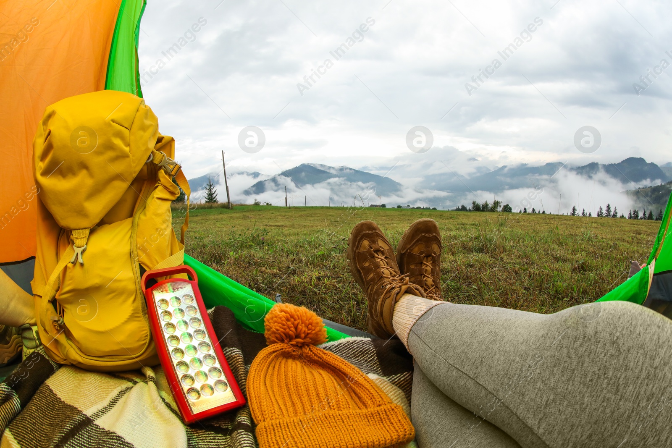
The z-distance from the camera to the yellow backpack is 0.808 m.
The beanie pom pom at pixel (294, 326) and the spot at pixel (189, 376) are 0.182 m apart.
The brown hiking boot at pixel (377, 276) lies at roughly 0.969 m from the camera.
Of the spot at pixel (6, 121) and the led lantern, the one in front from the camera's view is the led lantern.
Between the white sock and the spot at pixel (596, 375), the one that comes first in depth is the spot at pixel (596, 375).
